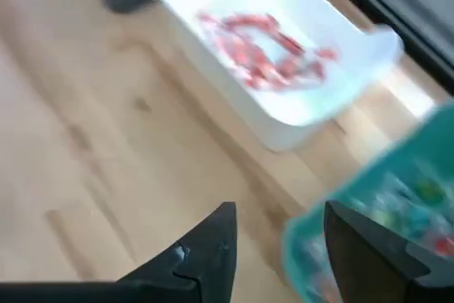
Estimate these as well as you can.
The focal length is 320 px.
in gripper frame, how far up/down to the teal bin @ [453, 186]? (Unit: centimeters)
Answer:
Down: 6.7 cm.
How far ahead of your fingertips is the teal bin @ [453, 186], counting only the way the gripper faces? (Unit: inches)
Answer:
6.8 in.
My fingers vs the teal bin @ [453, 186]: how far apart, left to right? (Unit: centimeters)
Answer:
Right: 17.4 cm.
